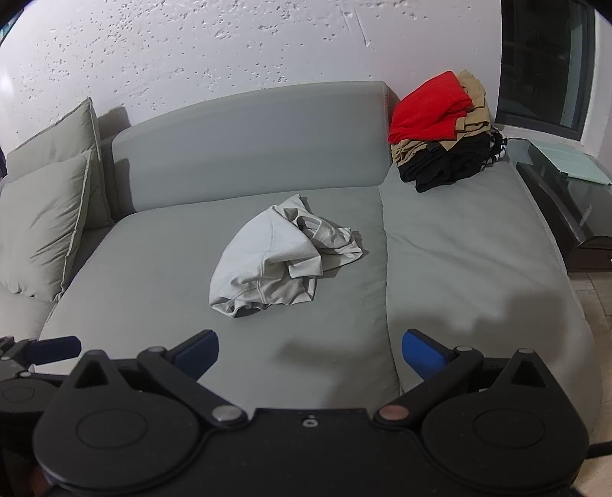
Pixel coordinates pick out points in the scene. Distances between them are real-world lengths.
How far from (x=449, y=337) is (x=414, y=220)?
251mm

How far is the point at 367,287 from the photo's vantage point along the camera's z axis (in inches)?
18.45

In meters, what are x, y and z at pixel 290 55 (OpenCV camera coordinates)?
(-0.058, -0.597, 0.646)

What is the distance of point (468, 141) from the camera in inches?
18.55

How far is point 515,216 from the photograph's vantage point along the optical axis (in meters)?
0.413

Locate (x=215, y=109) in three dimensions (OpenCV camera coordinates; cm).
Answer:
(-26.8, -43.8, 67.9)

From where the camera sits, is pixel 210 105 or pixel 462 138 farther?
pixel 210 105

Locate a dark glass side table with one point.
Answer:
(566, 191)

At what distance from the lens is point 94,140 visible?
71.0 cm

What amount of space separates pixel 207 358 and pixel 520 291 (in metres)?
0.411

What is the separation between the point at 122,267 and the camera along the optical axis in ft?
2.026

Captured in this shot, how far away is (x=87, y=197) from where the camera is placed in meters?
0.691

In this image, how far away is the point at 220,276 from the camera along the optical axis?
0.471m

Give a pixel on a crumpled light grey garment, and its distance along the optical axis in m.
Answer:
[281, 258], 0.456 m

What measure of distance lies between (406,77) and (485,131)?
0.336m

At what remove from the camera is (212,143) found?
0.717m

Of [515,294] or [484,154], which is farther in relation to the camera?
[484,154]

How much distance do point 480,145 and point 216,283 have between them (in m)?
0.579

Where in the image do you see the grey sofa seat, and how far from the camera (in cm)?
[153,275], 57.6 cm

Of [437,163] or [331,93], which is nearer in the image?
[437,163]
